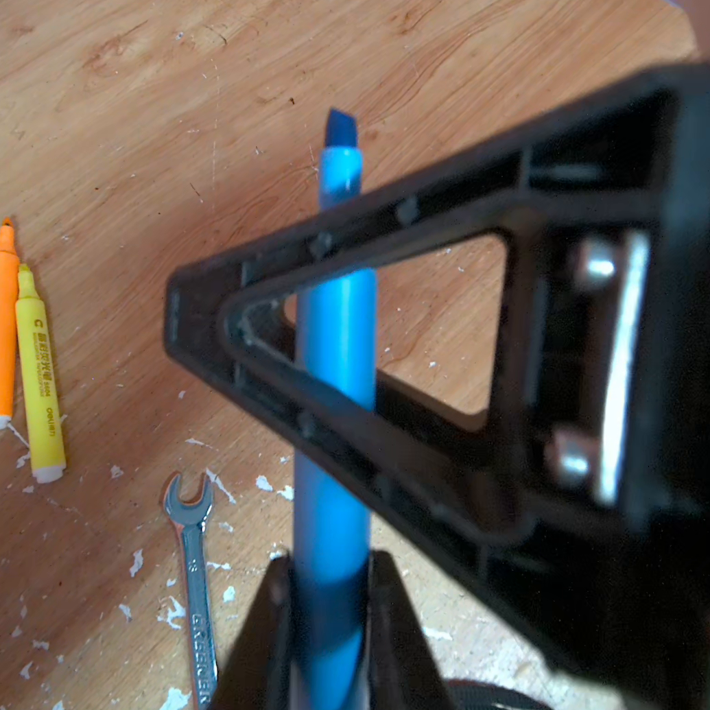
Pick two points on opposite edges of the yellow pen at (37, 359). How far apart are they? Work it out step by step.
Physical size ≈ 12.1 cm
Edge pixels: (28, 266), (51, 482)
Apparent size = √((51 - 28)² + (482 - 266)²) = 217 px
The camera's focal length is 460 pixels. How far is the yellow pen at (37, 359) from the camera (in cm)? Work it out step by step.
Depth = focal length × physical size / apparent size = 460 × 12.1 / 217 = 25.6 cm
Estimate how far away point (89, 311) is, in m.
0.28
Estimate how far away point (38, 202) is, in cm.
30.5
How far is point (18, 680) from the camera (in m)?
0.22
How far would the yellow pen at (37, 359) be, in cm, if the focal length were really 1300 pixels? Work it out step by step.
Depth = focal length × physical size / apparent size = 1300 × 12.1 / 217 = 72.5 cm
